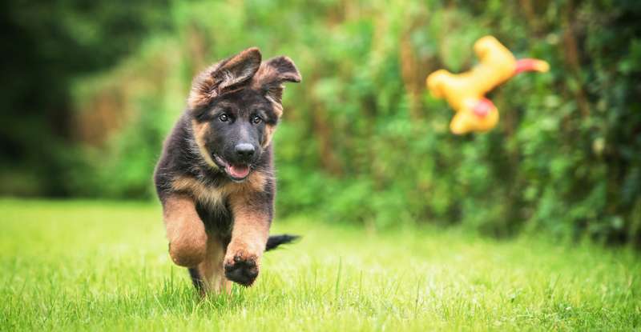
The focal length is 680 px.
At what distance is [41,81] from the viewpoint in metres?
20.0

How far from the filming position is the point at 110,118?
68.5 ft

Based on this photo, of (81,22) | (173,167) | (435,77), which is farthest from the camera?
(81,22)

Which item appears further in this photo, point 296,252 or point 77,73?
point 77,73

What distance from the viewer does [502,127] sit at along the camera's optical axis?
23.9 ft

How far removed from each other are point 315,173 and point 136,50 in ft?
39.1

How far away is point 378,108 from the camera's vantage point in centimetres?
863

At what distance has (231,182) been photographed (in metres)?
4.04

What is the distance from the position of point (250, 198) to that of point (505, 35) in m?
4.24

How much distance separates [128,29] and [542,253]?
641 inches

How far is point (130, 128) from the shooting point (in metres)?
18.3

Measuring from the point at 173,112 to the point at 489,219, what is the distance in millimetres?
7234

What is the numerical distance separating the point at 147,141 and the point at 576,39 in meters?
13.4

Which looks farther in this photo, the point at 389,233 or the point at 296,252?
the point at 389,233

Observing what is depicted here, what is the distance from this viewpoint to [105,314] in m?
3.57

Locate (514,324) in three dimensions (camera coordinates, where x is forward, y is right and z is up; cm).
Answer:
(338, 96, -79)

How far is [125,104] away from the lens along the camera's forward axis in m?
20.5

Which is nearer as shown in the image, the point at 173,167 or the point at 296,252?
the point at 173,167

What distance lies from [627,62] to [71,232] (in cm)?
685

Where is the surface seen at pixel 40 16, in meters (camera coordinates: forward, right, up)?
(18.28, -7.52, 4.02)

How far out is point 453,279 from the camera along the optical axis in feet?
14.8

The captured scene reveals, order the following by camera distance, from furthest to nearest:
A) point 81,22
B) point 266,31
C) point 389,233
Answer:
1. point 81,22
2. point 266,31
3. point 389,233

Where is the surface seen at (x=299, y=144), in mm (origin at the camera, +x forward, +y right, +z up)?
(10172, -317, 323)
